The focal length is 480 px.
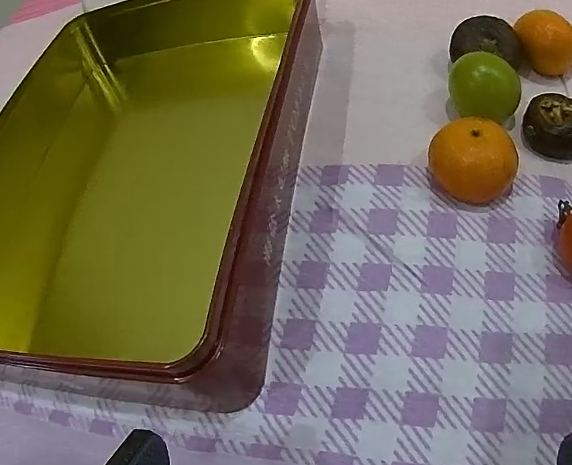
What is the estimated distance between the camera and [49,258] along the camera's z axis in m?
0.236

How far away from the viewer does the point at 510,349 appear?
16.1 centimetres

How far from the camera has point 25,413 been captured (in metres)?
0.191

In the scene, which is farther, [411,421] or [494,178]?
[494,178]

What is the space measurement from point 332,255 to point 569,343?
0.103 metres

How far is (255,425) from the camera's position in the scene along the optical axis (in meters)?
0.166

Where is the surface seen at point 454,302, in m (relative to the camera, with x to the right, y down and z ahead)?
(0.065, 0.026, 0.176)

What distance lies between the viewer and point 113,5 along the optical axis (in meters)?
0.285

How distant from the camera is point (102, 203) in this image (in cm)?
24.7

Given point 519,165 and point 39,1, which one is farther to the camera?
point 39,1

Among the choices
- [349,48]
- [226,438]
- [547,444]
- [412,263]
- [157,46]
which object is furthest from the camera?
[157,46]

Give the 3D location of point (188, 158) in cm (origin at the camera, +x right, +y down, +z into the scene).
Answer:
(-5.2, -4.0, 25.0)

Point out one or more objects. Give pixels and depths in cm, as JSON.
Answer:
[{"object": "empty gold-lined maroon tin", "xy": [243, 235], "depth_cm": 15.5}]

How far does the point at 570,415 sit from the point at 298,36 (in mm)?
200

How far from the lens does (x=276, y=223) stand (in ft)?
0.637

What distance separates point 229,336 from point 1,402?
14.7 cm

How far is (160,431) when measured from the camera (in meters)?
0.173

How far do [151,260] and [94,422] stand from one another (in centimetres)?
7.8
